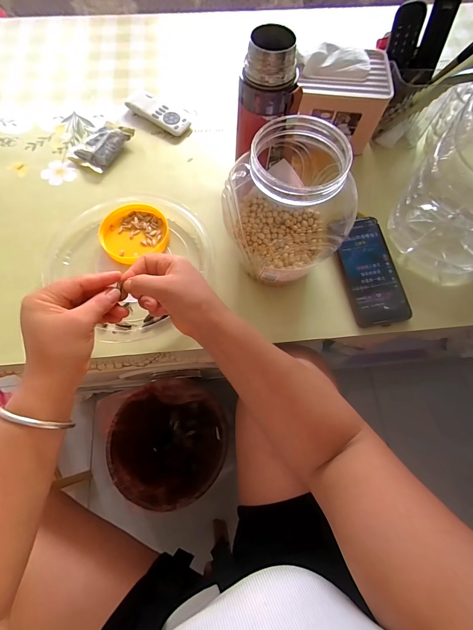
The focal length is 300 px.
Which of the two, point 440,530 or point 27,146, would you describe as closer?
point 440,530

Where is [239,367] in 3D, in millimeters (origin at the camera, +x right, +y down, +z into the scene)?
(3, 58, 325)

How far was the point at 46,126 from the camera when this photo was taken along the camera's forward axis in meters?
0.539

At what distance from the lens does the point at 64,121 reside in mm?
544

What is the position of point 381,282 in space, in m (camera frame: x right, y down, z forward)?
(0.204, -0.046, 0.419)

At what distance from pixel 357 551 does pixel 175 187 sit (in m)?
0.526

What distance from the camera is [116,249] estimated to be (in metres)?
0.440

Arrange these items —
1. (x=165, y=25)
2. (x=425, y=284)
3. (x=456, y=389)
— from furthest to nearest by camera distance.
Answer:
(x=456, y=389) → (x=165, y=25) → (x=425, y=284)

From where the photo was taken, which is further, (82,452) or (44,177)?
(82,452)

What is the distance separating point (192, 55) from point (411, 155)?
1.666ft

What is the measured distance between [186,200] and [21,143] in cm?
31.6

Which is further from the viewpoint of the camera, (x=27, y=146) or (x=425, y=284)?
(x=27, y=146)

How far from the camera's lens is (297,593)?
0.268 meters

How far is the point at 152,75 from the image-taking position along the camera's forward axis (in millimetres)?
606

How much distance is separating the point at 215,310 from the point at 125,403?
38.7 centimetres

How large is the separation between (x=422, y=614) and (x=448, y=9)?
0.713m

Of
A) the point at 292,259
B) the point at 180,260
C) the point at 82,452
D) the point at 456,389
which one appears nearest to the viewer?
the point at 180,260

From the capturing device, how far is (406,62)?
1.582 ft

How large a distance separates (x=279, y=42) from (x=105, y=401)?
612 millimetres

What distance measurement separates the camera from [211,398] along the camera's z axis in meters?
0.587

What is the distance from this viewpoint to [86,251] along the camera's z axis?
448 mm

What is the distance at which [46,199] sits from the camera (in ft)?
1.565

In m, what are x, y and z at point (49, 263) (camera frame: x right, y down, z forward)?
(-0.268, -0.074, 0.429)
